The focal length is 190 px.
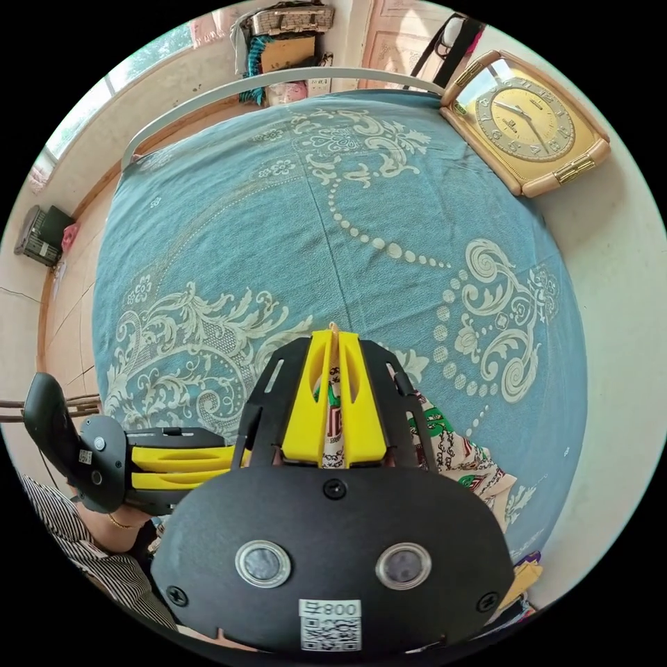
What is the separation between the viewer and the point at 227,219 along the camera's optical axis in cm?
23.6

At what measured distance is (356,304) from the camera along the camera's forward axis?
237 millimetres

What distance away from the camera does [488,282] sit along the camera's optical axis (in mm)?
252

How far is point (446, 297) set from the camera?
0.246 meters

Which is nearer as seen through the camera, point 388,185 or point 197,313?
point 197,313

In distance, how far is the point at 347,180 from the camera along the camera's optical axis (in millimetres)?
255

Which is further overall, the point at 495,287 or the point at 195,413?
the point at 495,287

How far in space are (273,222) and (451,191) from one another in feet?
1.075

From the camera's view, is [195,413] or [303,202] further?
[303,202]

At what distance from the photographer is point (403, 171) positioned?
26.4cm

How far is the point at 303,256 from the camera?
23.9cm

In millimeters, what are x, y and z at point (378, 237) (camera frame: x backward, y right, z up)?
(-247, 58, 141)

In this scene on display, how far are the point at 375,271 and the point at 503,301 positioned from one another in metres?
0.230

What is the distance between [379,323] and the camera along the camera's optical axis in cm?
23.7

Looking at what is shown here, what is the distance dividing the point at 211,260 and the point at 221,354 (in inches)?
5.33

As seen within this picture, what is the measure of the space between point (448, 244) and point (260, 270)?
0.282m

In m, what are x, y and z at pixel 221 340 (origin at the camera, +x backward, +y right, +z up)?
(-0.222, -0.145, -0.001)

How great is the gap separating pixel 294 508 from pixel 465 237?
1.250 feet

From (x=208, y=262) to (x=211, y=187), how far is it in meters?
0.163

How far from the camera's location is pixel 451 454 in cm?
20.2

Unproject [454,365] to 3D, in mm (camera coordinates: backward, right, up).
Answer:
(-238, 163, -37)
